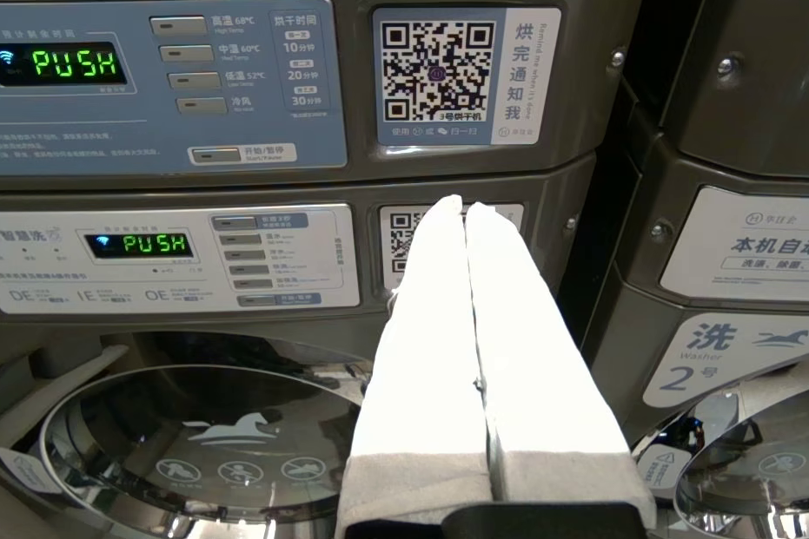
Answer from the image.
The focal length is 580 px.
Input: From the camera, how far is the QR sticker at (435,54)? Reply in plain English.
Output: The distance from the camera to the QR sticker at (435,54) is 12 inches.
Input: Would the QR sticker at (435,54) make it through a 1 inch-wide passage? (yes/no)
Output: no
